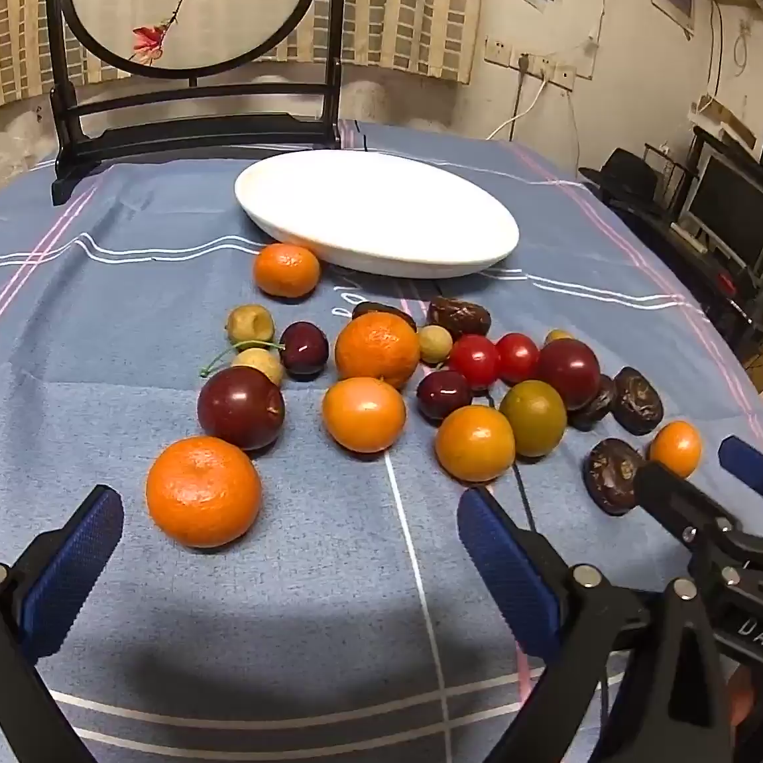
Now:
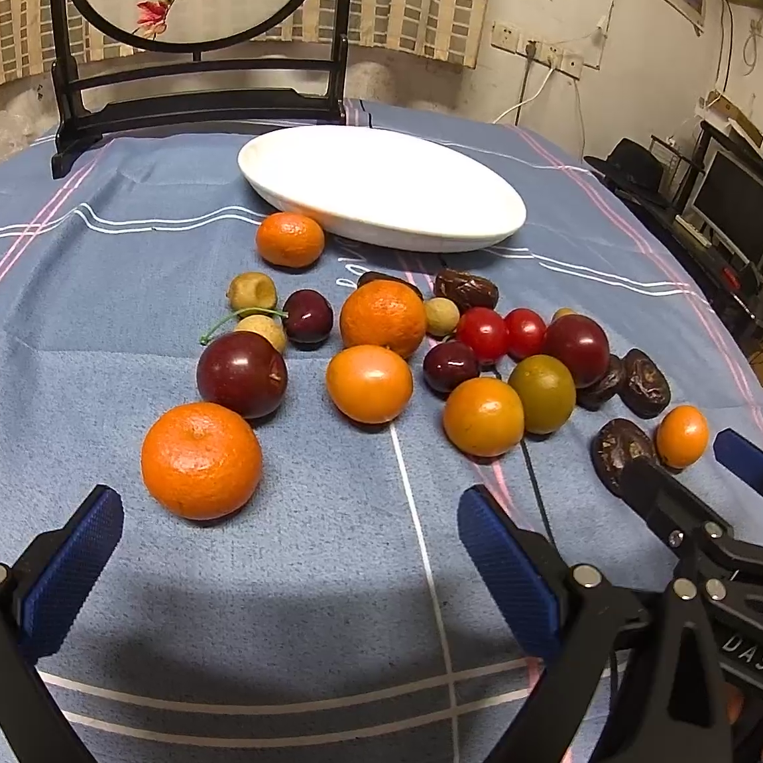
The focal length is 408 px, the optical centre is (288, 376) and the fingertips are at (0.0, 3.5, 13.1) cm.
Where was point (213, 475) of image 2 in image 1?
[214, 507]
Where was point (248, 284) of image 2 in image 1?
[246, 317]
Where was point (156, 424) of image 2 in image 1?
[160, 457]
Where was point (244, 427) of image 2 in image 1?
[244, 459]
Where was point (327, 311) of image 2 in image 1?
[322, 342]
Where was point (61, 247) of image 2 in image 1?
[63, 278]
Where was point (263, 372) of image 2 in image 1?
[261, 406]
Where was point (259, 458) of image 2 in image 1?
[258, 488]
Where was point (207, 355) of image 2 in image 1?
[207, 390]
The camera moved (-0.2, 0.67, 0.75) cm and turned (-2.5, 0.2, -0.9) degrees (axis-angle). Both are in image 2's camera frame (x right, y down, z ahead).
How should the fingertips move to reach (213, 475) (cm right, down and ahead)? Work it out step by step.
Same point in image 1: (214, 507)
Lens distortion: too large to triangulate
Estimated depth ≈ 13.1 cm
Right of the camera ≈ -2.5 cm
Down from the camera ≈ 3.3 cm
Offset = (right, down, depth) - fingertips = (-2.5, 3.3, 13.1) - (0.0, 3.5, 13.1) = (-2.5, -0.2, 0.0) cm
If I closed now, would that point be between the fingertips? maybe
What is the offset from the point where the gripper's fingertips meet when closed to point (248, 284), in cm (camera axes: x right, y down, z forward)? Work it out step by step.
Same point in image 1: (246, 317)
Lens distortion: too large to triangulate
Estimated depth ≈ 21.4 cm
Right of the camera = (x - centre x) × depth / focal length = (248 - 288) × 21.4 / 408 = -2.1 cm
Down from the camera = (y - centre y) × depth / focal length = (284 - 376) × 21.4 / 408 = -4.8 cm
Offset = (right, down, depth) - fingertips = (-2.1, -4.8, 21.4) - (0.0, 3.5, 13.1) = (-2.1, -8.3, 8.3) cm
If I closed now, would that point be between the fingertips? no
